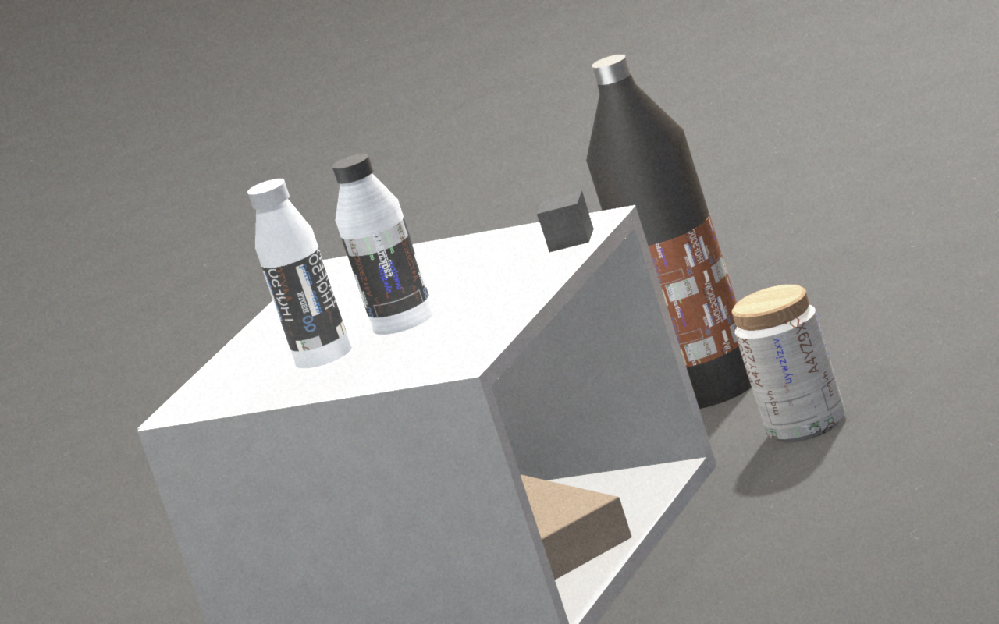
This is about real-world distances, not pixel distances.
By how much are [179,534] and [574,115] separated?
149.9 centimetres

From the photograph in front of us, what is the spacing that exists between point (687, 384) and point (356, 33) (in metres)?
2.011

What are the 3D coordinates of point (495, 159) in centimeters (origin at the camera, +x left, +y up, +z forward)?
(0.5, 16.8, 463.3)

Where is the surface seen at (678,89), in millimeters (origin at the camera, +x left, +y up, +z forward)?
(-199, 248, 4675)

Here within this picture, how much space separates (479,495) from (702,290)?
50.5cm

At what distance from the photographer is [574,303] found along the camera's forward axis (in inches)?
137.08

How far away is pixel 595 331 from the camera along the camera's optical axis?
137.20 inches

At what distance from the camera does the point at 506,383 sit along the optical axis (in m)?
3.536

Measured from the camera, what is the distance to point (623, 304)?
346.5 centimetres

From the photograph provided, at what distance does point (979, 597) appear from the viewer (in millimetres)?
3079

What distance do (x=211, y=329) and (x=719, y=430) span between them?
90.4 cm

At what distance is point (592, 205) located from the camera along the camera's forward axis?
434.7cm

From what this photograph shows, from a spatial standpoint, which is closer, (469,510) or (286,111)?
(469,510)

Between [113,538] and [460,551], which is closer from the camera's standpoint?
[460,551]

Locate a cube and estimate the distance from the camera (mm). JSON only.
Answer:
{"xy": [565, 221], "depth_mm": 3380}

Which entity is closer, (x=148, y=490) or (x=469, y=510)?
(x=469, y=510)

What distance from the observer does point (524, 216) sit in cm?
438.7

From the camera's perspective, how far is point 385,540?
3.232 metres
